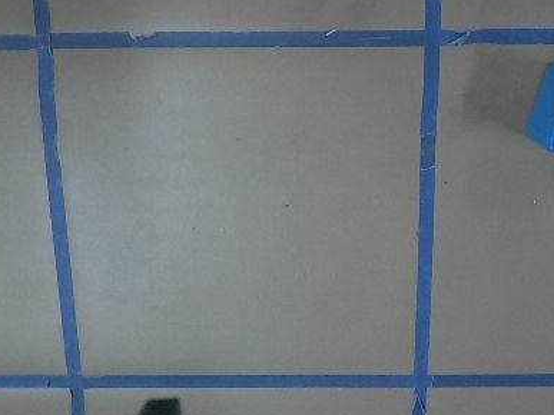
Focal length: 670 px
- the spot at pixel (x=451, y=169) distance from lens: 430 millimeters
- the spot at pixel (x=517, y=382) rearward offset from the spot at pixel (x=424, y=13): 65 millimeters
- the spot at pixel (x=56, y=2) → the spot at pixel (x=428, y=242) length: 285 millimeters
